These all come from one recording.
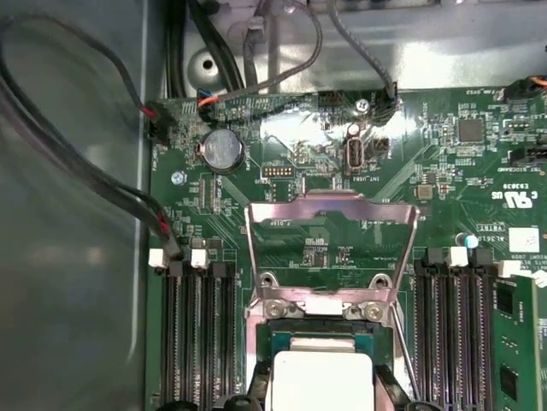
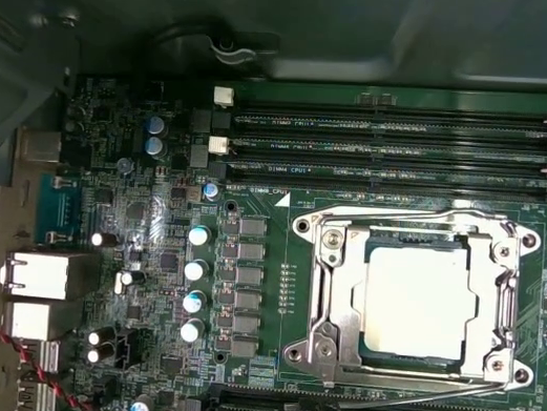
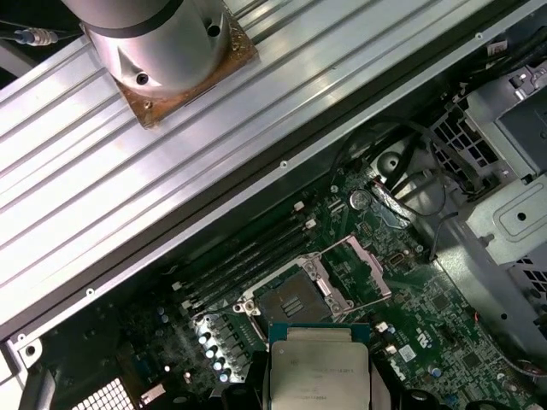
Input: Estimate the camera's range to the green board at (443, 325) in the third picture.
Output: It's 32.0 centimetres away.
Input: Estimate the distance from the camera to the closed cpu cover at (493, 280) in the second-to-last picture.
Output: Maybe 17.1 centimetres.
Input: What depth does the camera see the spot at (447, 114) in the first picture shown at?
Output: Around 16.7 centimetres.
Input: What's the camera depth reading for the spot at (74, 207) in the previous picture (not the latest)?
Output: Approximately 18.5 centimetres.
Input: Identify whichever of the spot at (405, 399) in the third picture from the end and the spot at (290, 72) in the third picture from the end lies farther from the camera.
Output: My answer is the spot at (290, 72) in the third picture from the end.
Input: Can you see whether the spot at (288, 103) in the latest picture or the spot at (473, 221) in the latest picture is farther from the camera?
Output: That would be the spot at (288, 103) in the latest picture.
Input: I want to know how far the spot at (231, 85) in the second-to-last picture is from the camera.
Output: Its depth is about 18.6 centimetres.
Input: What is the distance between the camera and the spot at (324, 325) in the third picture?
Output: That's 16.3 centimetres.
